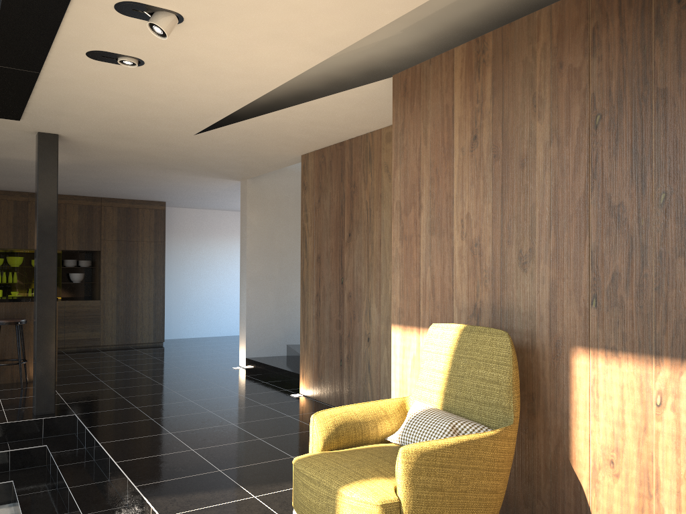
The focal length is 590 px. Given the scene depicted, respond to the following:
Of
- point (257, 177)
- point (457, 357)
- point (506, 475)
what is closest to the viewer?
point (506, 475)

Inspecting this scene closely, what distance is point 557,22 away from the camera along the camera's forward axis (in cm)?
289

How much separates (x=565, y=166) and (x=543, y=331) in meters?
0.81

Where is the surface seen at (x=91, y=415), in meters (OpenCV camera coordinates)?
(-2.38, 1.43, 5.62)

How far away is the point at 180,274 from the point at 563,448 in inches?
409

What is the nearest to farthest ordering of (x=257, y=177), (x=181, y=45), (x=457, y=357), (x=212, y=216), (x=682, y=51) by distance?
(x=682, y=51), (x=457, y=357), (x=181, y=45), (x=257, y=177), (x=212, y=216)

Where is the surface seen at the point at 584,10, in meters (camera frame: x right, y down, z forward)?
(1.12, -1.19, 2.76)

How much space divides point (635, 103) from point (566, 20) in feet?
1.94

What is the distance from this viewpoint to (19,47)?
11.4 ft

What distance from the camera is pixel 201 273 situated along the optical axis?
12464 mm

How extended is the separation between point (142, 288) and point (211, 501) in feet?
26.3

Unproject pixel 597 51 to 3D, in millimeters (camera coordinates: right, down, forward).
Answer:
(1159, -976, 2707)

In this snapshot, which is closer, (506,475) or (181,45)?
(506,475)

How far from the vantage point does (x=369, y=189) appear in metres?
5.59

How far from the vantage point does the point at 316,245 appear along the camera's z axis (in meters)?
6.40

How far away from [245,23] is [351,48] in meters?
1.36

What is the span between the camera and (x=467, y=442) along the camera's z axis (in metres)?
2.50

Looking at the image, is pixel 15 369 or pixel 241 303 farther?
pixel 241 303

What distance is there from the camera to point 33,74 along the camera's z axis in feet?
13.0

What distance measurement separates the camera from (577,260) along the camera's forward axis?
2.78 meters

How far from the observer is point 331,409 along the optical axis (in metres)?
3.00

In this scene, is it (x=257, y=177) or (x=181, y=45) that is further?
(x=257, y=177)

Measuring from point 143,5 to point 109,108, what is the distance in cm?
208
